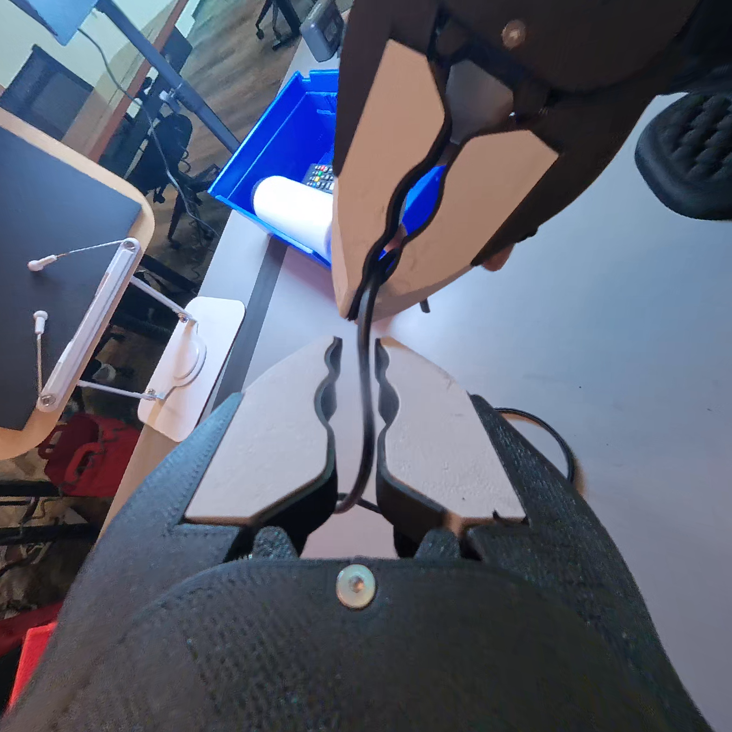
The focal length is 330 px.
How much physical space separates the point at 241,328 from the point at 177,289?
6.241ft

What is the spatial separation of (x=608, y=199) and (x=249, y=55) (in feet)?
13.15

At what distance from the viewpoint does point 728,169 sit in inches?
9.57

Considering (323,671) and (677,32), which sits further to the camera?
(677,32)

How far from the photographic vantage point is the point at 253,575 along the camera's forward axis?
0.05 meters

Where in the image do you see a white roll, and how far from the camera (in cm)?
(289, 208), 40.5 cm

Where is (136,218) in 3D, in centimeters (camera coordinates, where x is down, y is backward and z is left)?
(-18.3, -39.6, 28.4)

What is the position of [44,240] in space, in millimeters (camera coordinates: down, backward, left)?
(-136, -344, 348)

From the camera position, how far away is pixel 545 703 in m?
0.04

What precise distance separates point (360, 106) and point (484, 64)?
0.04 m

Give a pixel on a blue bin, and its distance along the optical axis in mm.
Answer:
(281, 141), 486 mm

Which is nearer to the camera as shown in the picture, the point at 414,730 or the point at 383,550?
the point at 414,730

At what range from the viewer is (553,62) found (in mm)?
91

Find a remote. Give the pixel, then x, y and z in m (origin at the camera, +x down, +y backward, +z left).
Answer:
(320, 175), at (-0.279, -0.475, 0.067)

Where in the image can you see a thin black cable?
(363, 377)

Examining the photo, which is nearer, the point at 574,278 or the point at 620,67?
the point at 620,67

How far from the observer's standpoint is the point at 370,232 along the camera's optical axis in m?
0.12

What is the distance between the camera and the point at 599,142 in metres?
0.10

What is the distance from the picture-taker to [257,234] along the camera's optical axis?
55.5cm

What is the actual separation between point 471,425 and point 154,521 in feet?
0.24

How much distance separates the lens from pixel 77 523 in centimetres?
172.5
